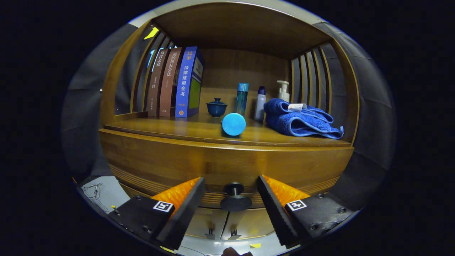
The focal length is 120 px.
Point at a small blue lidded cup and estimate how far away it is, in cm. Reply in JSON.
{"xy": [216, 107], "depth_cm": 36.6}
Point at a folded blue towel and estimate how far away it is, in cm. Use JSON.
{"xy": [302, 121], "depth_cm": 17.8}
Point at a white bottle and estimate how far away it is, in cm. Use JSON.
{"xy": [260, 103], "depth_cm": 36.4}
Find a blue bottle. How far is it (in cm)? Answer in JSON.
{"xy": [242, 97], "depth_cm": 37.2}
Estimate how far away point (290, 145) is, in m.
0.137
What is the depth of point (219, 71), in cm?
43.8
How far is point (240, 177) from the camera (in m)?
0.132
